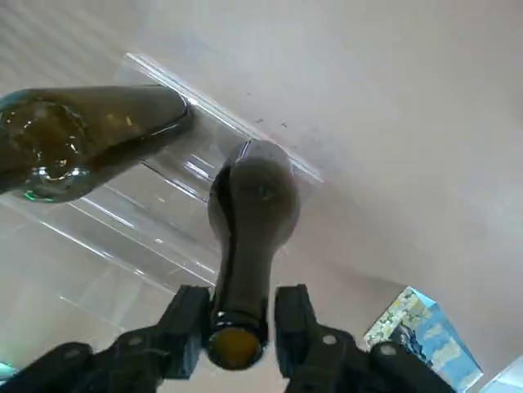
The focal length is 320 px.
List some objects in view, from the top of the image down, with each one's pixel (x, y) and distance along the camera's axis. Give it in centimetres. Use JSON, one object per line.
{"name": "clear plastic tray", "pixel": [159, 205], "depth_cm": 45.6}
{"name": "blue patterned box", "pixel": [414, 321], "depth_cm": 45.3}

